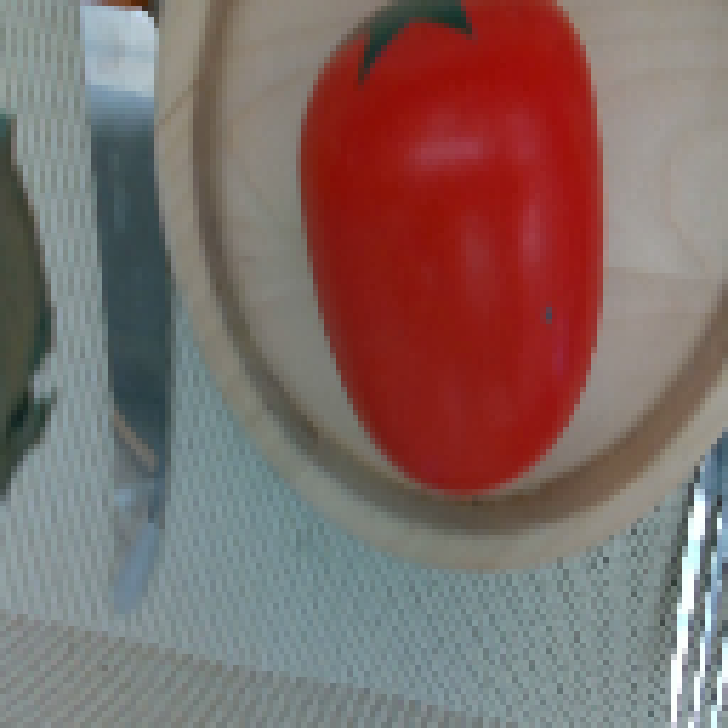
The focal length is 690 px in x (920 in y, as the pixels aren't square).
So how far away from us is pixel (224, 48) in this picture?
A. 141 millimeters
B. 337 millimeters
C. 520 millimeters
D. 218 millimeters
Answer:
A
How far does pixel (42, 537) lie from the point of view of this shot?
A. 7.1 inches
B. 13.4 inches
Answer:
A
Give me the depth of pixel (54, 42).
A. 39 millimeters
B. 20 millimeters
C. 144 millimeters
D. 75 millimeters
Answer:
C
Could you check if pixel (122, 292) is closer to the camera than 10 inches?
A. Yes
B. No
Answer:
A
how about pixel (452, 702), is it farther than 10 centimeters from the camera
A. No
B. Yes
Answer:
B
